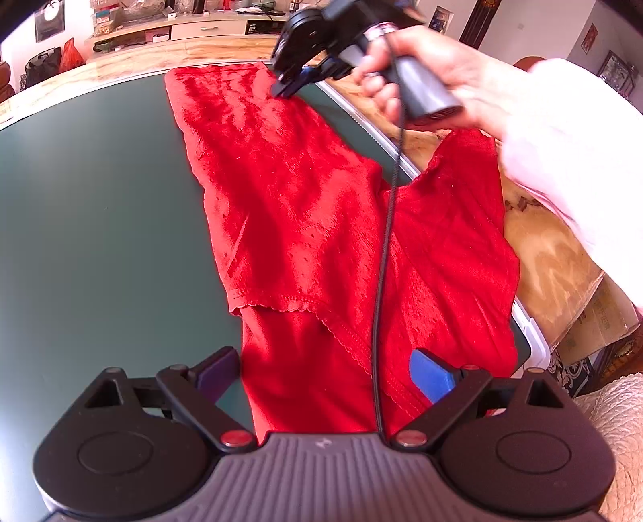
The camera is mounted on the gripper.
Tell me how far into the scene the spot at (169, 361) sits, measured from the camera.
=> 14.6 centimetres
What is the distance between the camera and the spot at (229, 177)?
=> 21.0 centimetres
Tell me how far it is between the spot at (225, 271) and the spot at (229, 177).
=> 8.6 centimetres
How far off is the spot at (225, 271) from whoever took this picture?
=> 16.7 centimetres
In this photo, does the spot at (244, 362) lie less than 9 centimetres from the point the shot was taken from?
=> No
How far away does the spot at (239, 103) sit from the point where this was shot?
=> 29.5 centimetres
